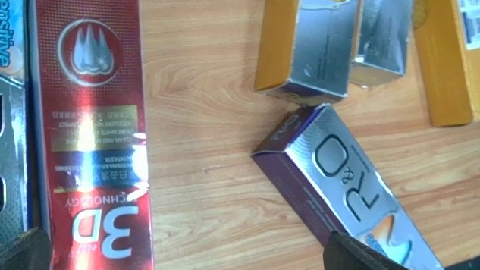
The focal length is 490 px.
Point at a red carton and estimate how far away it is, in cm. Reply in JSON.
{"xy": [101, 207], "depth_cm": 26.1}
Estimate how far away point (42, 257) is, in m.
0.144
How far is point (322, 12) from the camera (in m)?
0.315
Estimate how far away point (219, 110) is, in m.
0.330
